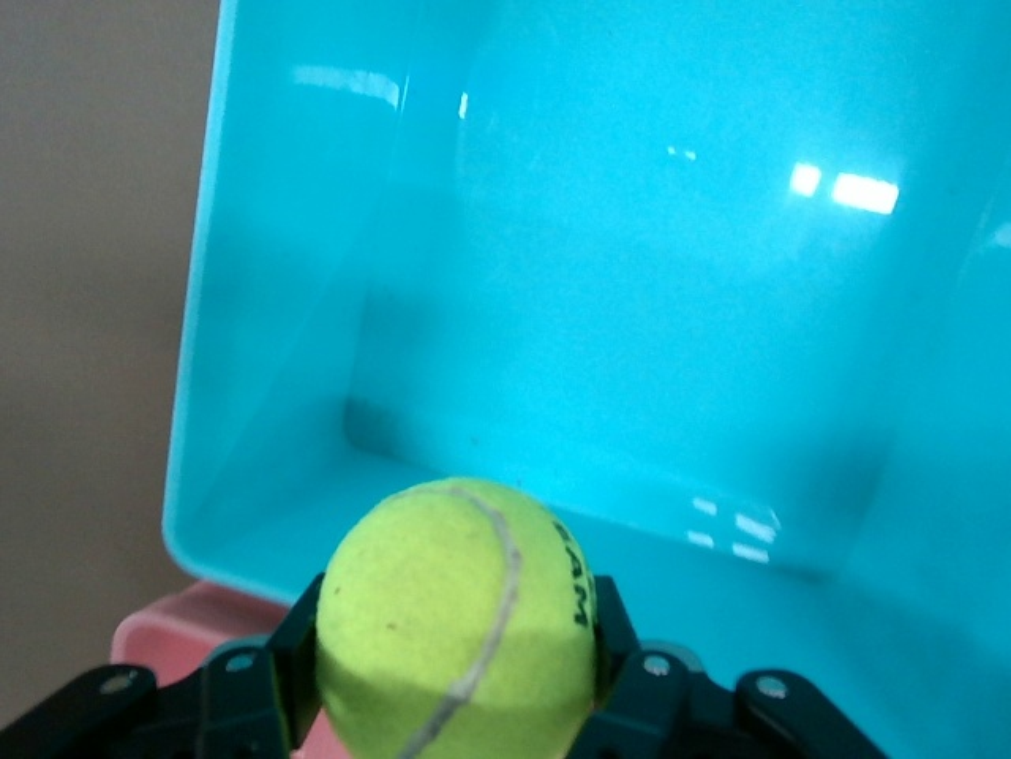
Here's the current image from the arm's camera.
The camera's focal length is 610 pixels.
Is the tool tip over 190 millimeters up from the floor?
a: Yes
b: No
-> b
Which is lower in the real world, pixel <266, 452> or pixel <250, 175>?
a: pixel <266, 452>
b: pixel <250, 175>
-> a
